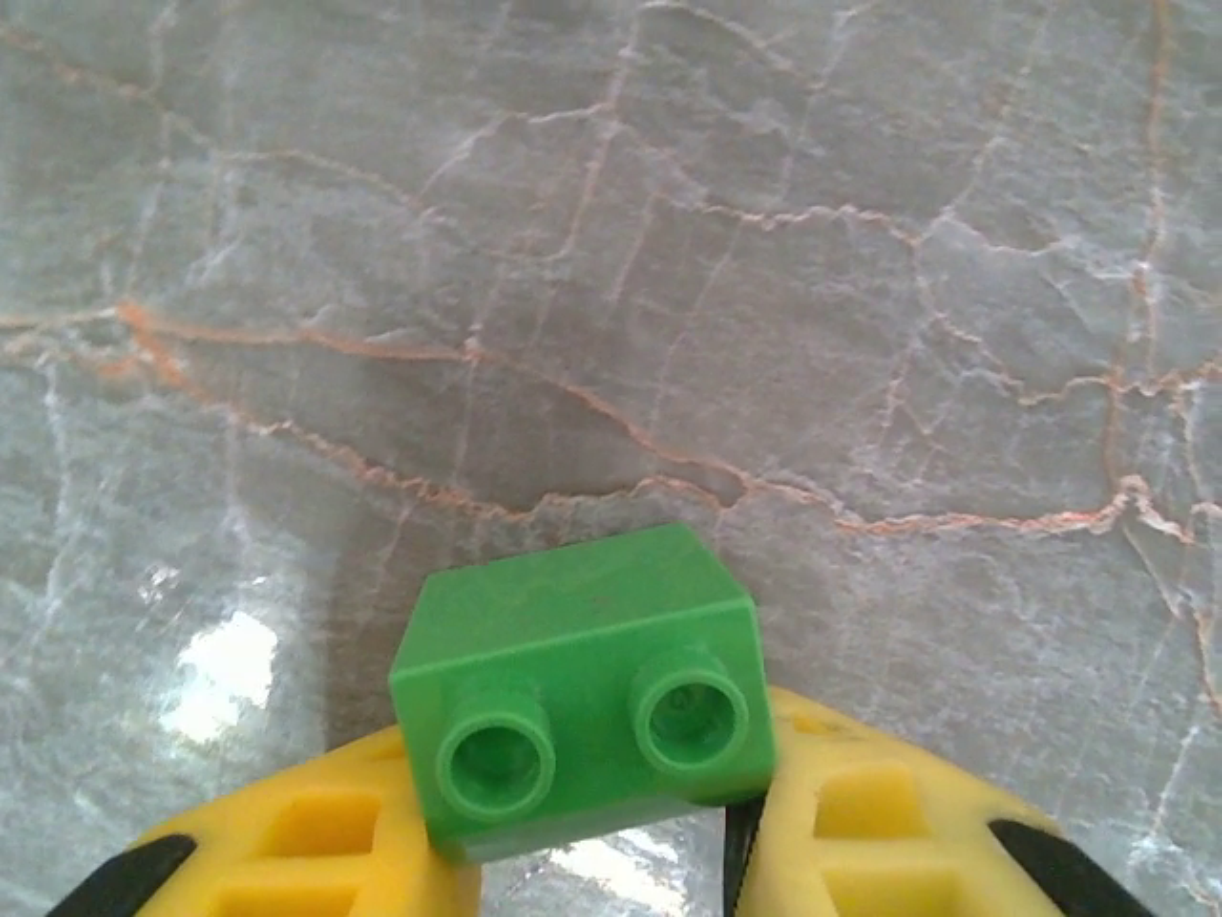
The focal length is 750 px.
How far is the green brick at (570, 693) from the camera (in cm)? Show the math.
True span ≈ 3.1 cm
Edge pixels: (402, 730), (760, 653)
Apparent span = √((760 - 402)² + (730 - 653)²) = 366 px
Depth = focal length · true span / apparent span = 750 · 3.1 / 366 = 6.4 cm
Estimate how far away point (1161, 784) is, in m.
0.109
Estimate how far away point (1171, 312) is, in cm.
9.8
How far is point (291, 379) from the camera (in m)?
0.084
